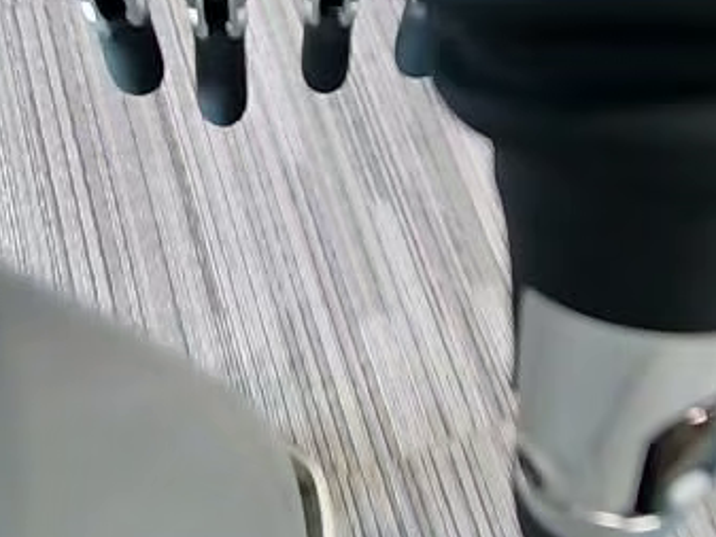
range to the spot at pixel [377, 202]: 553 millimeters
range to the spot at pixel [5, 372]: 122 millimeters
range to the spot at pixel [634, 506]: 72 millimeters
range to the spot at pixel [145, 18]: 149 millimeters
range to the spot at pixel [472, 446]: 514 millimeters
range to the spot at pixel [627, 102]: 51 millimeters
